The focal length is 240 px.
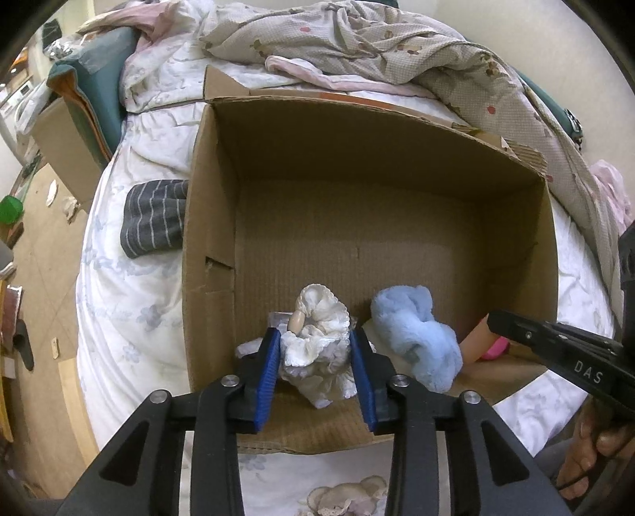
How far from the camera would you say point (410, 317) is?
157 millimetres

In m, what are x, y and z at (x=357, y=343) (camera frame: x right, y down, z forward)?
(0.019, 0.033, 0.105)

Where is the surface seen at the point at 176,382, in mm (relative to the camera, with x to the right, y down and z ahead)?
(-120, 97, 170)

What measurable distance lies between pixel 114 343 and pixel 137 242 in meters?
0.10

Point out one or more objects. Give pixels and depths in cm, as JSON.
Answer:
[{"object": "blue plush", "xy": [417, 337], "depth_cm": 13.7}, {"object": "white frilly cloth", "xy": [318, 345], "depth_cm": 11.0}]

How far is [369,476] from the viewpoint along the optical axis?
158 mm

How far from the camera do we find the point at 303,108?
0.364 feet

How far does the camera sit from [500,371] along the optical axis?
0.16m

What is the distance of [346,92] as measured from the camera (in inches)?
17.60

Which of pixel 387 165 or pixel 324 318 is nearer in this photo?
pixel 324 318

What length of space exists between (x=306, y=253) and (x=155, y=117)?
41.3cm

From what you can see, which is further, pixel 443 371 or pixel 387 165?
pixel 387 165

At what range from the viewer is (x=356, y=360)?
9.8 cm

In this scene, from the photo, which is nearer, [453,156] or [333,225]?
[453,156]

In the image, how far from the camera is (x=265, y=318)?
7.65 inches

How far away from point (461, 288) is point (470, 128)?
8.49 inches

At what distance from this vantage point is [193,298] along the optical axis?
0.10 metres

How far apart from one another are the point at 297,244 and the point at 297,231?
0.01 m
